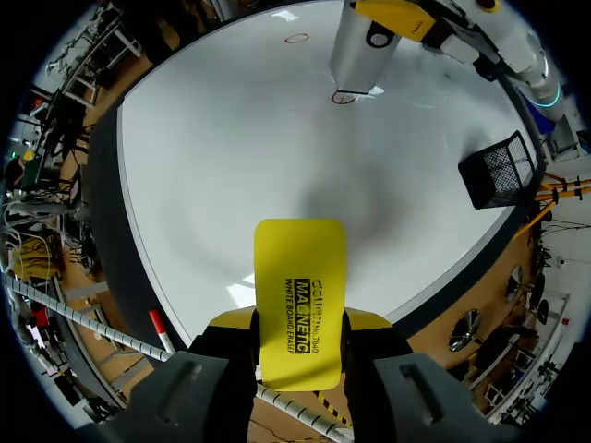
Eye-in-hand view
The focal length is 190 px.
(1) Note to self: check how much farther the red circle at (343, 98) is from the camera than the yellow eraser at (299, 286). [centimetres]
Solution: 11.0
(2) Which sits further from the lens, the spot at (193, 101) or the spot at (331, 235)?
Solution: spot at (193, 101)
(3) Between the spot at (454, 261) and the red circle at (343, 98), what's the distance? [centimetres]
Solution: 25.7
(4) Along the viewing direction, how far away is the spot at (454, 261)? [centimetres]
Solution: 19.6
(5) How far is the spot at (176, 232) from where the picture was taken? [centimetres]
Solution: 20.7
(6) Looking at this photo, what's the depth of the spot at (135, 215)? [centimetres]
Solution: 21.0
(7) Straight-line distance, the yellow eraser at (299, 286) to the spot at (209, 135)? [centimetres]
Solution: 21.7
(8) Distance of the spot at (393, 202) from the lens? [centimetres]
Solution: 19.9
